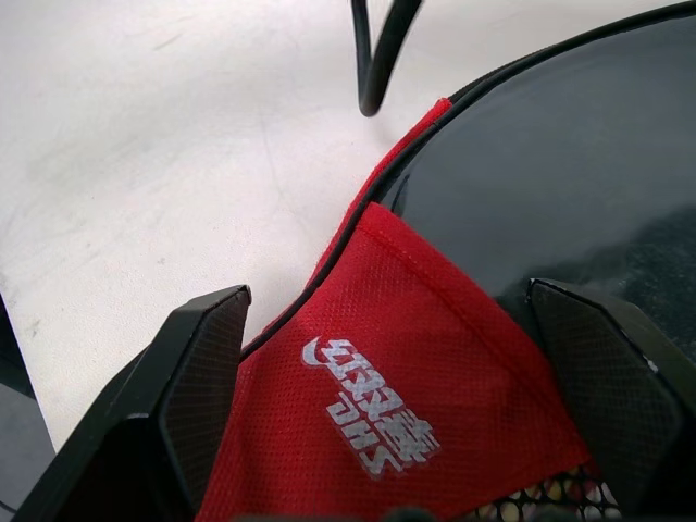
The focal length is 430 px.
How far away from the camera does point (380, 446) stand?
0.284 ft

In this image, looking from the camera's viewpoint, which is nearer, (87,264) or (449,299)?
(449,299)

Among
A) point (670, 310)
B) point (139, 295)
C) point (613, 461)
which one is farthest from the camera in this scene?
point (139, 295)

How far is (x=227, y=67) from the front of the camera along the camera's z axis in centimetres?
18.8

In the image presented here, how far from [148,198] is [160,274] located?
3.4 cm

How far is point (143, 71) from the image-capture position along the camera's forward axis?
19.4 cm

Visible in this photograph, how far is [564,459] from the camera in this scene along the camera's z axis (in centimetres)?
8.4

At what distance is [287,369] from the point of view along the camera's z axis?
0.097 meters

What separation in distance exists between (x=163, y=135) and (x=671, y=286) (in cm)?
17.7

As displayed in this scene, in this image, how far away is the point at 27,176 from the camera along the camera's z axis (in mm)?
170

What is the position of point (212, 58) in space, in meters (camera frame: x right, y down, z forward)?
(-0.058, -0.092, 0.192)

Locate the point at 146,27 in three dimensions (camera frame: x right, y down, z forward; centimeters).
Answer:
(-9.6, -11.4, 20.7)

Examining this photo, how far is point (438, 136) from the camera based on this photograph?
0.122 metres

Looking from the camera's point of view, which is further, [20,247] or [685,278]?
[20,247]

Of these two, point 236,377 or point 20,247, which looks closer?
point 236,377

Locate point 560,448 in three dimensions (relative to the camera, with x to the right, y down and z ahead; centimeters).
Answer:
(4.4, 3.8, 8.5)

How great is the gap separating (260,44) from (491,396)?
0.175 m

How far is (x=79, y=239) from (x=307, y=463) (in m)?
0.117

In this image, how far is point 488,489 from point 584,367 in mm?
31

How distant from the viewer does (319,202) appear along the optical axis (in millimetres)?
147

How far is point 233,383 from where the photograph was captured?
91 mm

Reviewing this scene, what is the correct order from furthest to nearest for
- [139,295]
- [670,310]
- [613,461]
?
1. [139,295]
2. [670,310]
3. [613,461]

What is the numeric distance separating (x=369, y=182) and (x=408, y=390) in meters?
0.057
